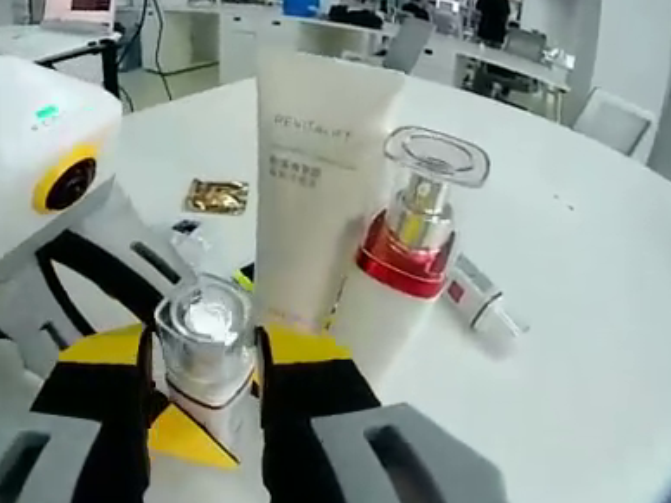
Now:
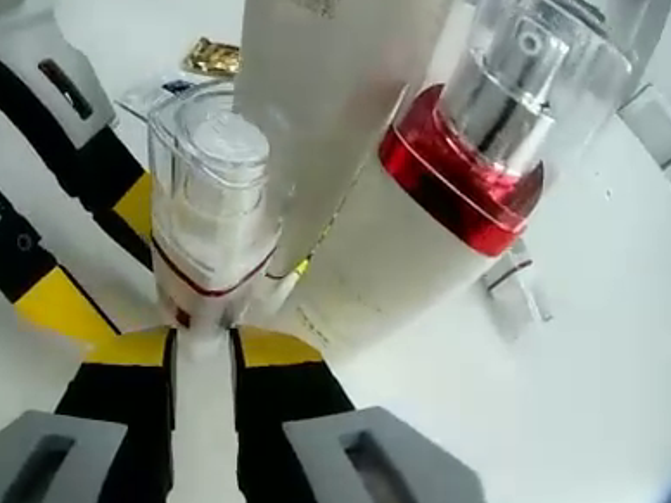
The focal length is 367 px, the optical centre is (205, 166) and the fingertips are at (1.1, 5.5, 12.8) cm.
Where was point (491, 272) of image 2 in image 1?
[465, 311]
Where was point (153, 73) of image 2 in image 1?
[160, 218]
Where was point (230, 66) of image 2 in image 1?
[224, 201]
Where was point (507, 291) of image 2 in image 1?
[486, 320]
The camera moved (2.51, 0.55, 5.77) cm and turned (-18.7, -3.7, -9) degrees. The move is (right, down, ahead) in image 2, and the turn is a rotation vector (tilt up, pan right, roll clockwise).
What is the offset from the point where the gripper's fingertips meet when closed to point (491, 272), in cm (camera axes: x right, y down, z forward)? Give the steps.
In image 1: (465, 311)
Lens distortion: too large to triangulate
Depth ≈ 16.8 cm
Right of the camera ≈ 17.7 cm
Down from the camera ≈ 6.6 cm
Offset = (right, down, depth) - fingertips = (17.7, 6.6, 16.8) - (1.1, 5.5, 12.8) = (16.6, 1.1, 4.0) cm
Is that point where the fingertips would close? no
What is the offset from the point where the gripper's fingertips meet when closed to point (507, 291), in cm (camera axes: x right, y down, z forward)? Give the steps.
In image 1: (486, 320)
Lens distortion: too large to triangulate
Depth ≈ 15.5 cm
Right of the camera ≈ 18.3 cm
Down from the camera ≈ 7.5 cm
Offset = (right, down, depth) - fingertips = (18.3, 7.5, 15.5) - (1.1, 5.5, 12.8) = (17.2, 2.0, 2.7) cm
Is that point where the fingertips would close? no
